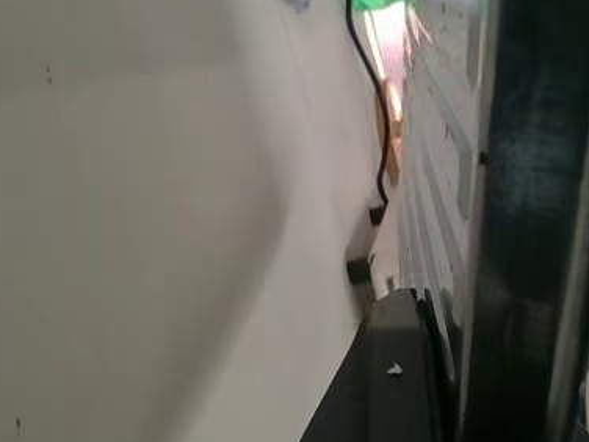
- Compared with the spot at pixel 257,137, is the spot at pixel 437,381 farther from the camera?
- No
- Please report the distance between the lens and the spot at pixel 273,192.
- Approximately 12.0 inches
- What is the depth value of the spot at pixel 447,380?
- Approximately 2.8 inches
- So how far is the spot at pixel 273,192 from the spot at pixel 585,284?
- Approximately 10.1 inches
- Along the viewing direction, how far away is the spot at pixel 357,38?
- Approximately 23.2 inches
